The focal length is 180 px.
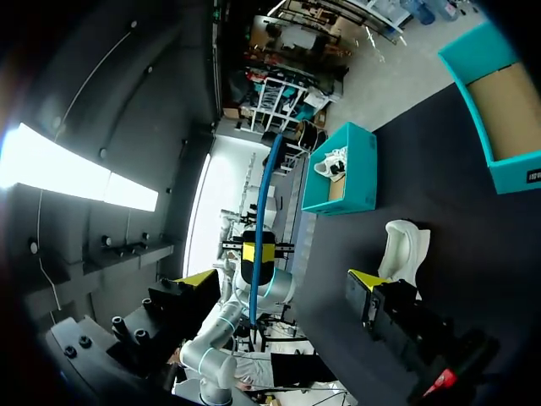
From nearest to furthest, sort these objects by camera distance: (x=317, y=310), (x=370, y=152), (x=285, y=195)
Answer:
(x=370, y=152) < (x=317, y=310) < (x=285, y=195)

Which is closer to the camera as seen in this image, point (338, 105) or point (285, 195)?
point (285, 195)

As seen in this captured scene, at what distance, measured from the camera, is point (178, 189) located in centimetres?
441.4

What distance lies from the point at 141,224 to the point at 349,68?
541.1 centimetres

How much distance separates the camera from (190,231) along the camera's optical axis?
4.425m

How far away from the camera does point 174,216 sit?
4.355m

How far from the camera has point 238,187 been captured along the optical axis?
477.2 cm

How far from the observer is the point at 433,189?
0.328 metres

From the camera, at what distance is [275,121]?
4478 millimetres

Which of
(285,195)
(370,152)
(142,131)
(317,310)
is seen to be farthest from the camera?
(142,131)

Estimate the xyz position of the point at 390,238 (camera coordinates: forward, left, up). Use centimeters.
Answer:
(36.4, -25.4, -7.1)

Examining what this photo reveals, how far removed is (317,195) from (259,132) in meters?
4.650

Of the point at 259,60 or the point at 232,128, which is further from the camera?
the point at 232,128

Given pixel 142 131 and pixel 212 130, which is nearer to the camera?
pixel 142 131

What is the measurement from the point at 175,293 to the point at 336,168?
0.759 m

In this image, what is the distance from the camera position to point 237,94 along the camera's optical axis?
9.591 feet

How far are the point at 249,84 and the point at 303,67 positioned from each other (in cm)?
107.0

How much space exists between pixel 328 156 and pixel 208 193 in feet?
14.797

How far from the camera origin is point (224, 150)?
4793 mm

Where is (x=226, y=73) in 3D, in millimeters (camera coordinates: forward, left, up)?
(3108, 1356, 3156)

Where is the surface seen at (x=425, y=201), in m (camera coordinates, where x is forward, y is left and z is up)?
(0.349, -0.363, 0.016)

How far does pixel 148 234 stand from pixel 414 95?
5.141 meters

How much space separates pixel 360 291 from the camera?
0.085 m
